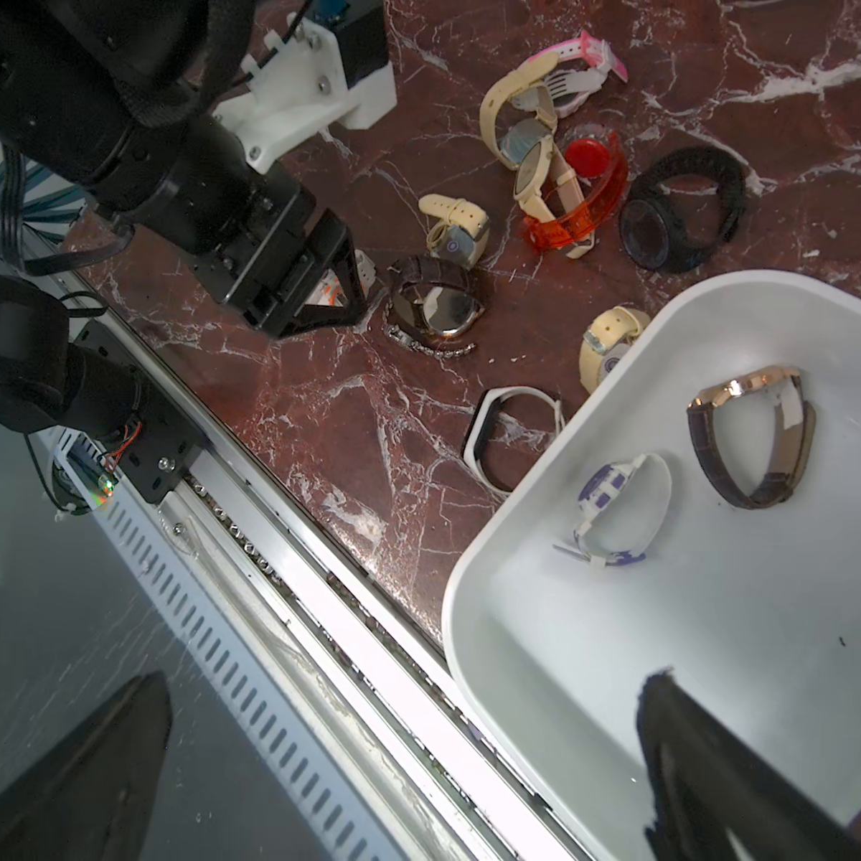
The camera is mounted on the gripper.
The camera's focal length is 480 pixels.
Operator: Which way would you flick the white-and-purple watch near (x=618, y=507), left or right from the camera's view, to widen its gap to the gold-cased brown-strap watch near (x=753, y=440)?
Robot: left
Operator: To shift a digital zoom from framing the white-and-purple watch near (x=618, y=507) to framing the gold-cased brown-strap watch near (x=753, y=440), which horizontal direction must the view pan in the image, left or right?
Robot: right
